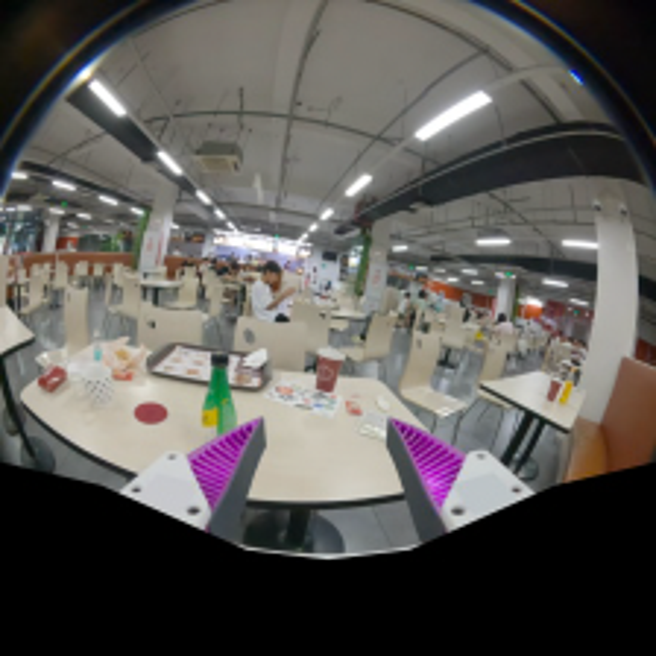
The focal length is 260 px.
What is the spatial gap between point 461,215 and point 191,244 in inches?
290.94

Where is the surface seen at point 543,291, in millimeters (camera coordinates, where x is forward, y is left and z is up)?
(6119, -7073, 1164)

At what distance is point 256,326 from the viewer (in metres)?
1.11

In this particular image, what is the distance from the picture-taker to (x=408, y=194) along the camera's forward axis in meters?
4.17

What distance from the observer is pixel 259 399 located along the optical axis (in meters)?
0.67

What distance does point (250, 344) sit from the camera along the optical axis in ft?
3.64

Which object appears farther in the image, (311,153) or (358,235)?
(358,235)

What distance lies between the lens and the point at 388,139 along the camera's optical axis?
10.039ft

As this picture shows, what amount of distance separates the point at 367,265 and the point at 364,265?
0.274 feet

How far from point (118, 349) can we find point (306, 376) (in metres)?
0.68

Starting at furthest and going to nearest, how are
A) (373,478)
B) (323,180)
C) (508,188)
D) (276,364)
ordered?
(323,180), (508,188), (276,364), (373,478)

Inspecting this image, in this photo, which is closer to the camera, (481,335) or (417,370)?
(417,370)

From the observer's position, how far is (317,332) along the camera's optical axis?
2064mm

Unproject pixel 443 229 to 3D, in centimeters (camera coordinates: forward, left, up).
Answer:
(616.1, -312.2, 264.7)

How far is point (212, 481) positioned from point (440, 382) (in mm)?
3876

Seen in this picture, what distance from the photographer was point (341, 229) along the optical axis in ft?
24.26

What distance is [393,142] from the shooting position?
3.08 meters
